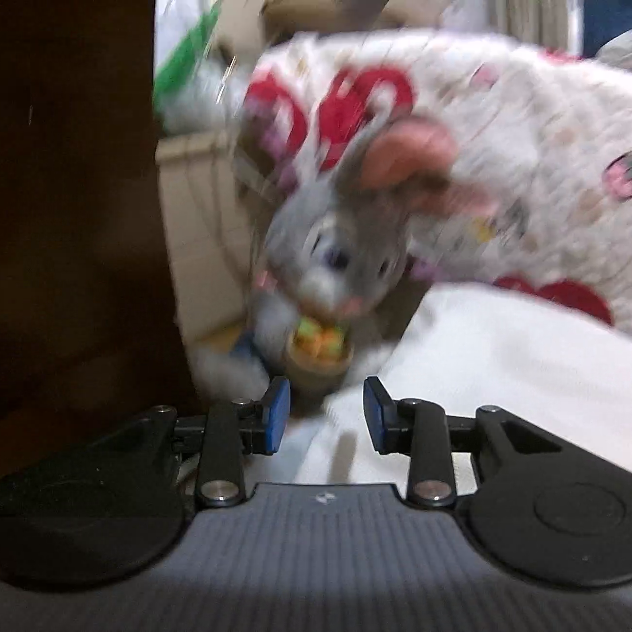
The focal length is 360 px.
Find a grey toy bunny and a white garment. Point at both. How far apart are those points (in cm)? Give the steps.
Grey toy bunny: pixel (336, 242), depth ~ 45.5 cm
White garment: pixel (474, 347), depth ~ 26.9 cm
Offset in the image plane ~ 15.4 cm
Depth offset = 45.5 - 26.9 = 18.6 cm
Distance = sqrt(offset in the image plane**2 + depth offset**2) = sqrt(15.4**2 + 18.6**2) = 24.1 cm
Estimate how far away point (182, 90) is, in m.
0.448
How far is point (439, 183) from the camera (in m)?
0.388
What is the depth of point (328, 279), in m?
0.462
